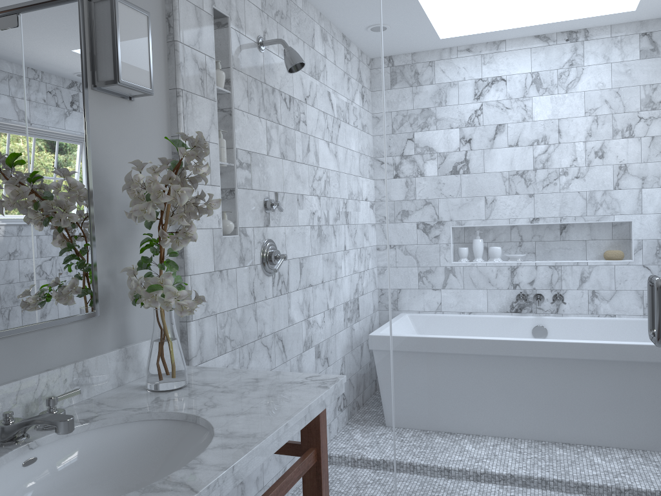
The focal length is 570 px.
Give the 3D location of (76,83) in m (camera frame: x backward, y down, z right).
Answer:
(-1.56, -0.45, -0.69)

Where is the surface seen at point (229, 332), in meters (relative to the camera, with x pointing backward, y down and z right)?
(-4.65, 0.69, -0.82)

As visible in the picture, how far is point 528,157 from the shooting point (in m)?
5.88

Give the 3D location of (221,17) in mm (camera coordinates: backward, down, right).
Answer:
(-5861, -2356, -1114)

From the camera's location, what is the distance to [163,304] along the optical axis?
1.53m

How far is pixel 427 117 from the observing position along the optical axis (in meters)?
6.45

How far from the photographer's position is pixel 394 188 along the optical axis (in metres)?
6.33

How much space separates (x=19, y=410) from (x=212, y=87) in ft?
15.2

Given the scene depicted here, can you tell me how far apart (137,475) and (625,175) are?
5455mm

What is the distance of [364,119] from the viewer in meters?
6.56

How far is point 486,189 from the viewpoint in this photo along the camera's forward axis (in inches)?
233

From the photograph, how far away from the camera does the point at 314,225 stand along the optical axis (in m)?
5.47

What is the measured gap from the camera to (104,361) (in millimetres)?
1641

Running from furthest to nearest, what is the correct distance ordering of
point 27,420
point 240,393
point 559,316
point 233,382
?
point 559,316 → point 233,382 → point 240,393 → point 27,420

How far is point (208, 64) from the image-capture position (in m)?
5.63

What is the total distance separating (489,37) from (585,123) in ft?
4.80

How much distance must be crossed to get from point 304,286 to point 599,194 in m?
2.99

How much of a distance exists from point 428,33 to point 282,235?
119 inches

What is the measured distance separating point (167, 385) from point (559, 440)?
3.60 meters

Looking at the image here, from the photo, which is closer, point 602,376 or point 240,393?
point 240,393

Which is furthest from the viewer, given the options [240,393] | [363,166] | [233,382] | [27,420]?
[363,166]

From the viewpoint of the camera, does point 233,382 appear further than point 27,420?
Yes

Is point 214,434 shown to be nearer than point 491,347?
Yes
